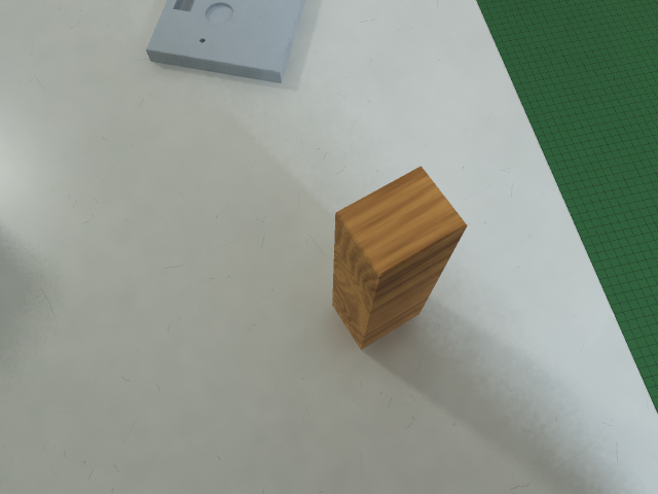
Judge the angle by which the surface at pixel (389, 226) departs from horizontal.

0 degrees

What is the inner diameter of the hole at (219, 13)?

22 millimetres

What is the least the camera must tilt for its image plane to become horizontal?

23 degrees

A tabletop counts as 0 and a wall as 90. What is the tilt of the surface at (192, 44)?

0 degrees

